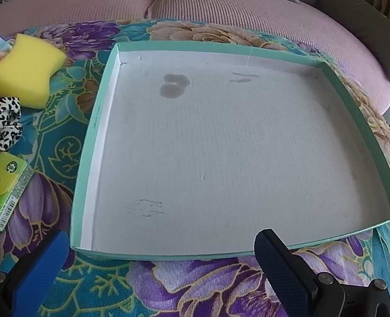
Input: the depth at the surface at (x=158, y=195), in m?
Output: Roughly 0.166 meters from the viewpoint.
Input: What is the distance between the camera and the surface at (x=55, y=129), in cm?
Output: Depth: 18.8 centimeters.
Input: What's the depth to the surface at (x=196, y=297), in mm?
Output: It's roughly 130 millimeters from the lens.
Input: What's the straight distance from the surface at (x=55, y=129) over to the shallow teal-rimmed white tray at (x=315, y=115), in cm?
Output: 28.3 centimeters or so.
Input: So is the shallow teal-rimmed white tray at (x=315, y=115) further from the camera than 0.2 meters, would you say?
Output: Yes.
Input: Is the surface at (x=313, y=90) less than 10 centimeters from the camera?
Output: No.
